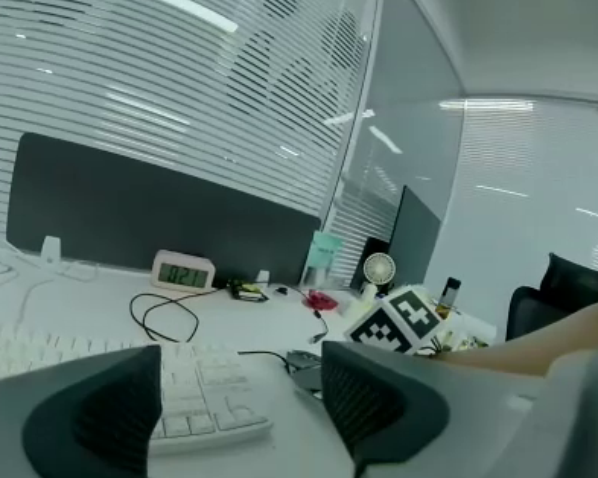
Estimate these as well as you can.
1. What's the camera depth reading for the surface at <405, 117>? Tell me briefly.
Roughly 105.2 cm.
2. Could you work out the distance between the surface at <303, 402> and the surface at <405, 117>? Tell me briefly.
It comes to 123.8 cm.
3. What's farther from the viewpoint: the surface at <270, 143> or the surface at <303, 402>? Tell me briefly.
the surface at <270, 143>
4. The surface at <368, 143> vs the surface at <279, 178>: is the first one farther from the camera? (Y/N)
Y
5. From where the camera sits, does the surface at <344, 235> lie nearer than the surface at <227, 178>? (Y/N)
N
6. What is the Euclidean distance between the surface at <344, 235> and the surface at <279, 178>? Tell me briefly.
Best guess: 38.0 cm.
